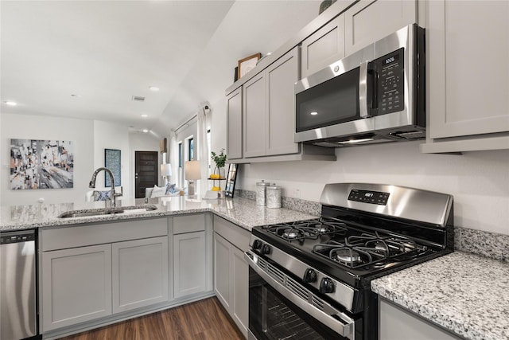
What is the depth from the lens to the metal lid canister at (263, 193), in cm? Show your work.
Edge pixels: (263, 180), (259, 206)
Actual size across the view ≈ 25.3 cm
Apparent size = √((263 - 259)² + (206 - 180)²) = 26 px
Focal length ≈ 250 px
Distance = focal length · actual size / apparent size = 250 · 25.3 / 26 = 243.3 cm
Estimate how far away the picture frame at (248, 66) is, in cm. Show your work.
Edge pixels: (237, 72), (261, 53)
Actual size across the view ≈ 32.3 cm
Apparent size = √((261 - 237)² + (72 - 53)²) = 31 px
Distance = focal length · actual size / apparent size = 250 · 32.3 / 31 = 260.5 cm
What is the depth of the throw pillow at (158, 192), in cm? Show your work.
Edge pixels: (151, 191), (165, 191)
Actual size across the view ≈ 33.1 cm
Apparent size = 165 - 151 = 14 px
Distance = focal length · actual size / apparent size = 250 · 33.1 / 14 = 591.1 cm
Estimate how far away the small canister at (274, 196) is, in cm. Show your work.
Edge pixels: (273, 184), (273, 208)
Actual size across the view ≈ 22.1 cm
Apparent size = 208 - 184 = 24 px
Distance = focal length · actual size / apparent size = 250 · 22.1 / 24 = 230.2 cm
